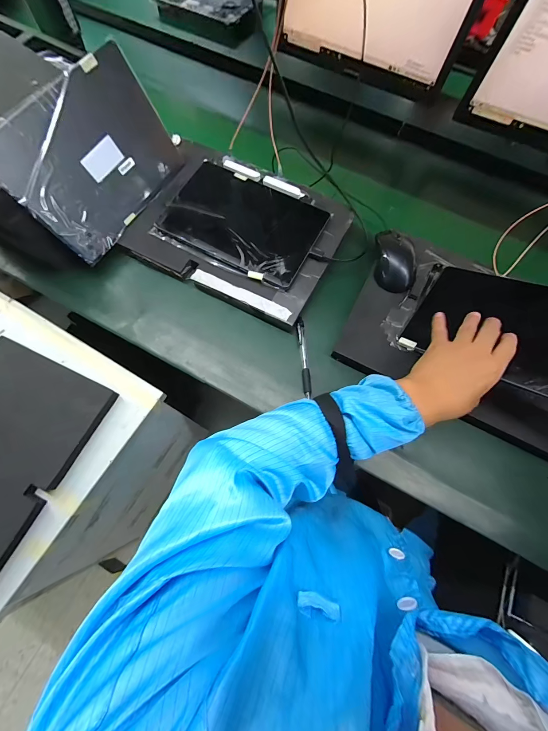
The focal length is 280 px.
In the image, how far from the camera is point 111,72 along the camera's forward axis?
402 mm

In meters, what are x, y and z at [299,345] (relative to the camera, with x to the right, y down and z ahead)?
(0.040, -0.032, 0.450)

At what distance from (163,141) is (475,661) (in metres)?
0.75

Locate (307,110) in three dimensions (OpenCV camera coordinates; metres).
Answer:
(0.097, -0.726, 0.810)

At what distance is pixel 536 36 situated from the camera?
43.7cm

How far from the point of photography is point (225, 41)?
2.289ft

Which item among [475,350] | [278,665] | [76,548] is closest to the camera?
[278,665]

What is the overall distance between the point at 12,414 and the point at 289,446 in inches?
20.03

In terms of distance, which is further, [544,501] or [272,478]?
[544,501]

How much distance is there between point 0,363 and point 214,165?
53.0 cm

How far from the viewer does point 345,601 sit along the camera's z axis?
0.701ft

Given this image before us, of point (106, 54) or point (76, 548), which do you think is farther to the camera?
point (76, 548)

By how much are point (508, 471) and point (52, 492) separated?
711 millimetres

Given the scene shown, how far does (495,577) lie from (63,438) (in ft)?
2.63

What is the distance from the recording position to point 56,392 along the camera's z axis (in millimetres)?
520

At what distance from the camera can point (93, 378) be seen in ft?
1.78

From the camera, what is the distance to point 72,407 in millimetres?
516

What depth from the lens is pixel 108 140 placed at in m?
0.42

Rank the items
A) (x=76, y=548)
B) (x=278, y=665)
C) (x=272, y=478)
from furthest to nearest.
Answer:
(x=76, y=548) > (x=272, y=478) > (x=278, y=665)

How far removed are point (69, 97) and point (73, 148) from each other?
57mm

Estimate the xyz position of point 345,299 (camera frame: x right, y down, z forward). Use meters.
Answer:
(0.117, -0.109, 0.469)

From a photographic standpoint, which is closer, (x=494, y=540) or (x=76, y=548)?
(x=494, y=540)

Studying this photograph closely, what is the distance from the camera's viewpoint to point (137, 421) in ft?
1.74
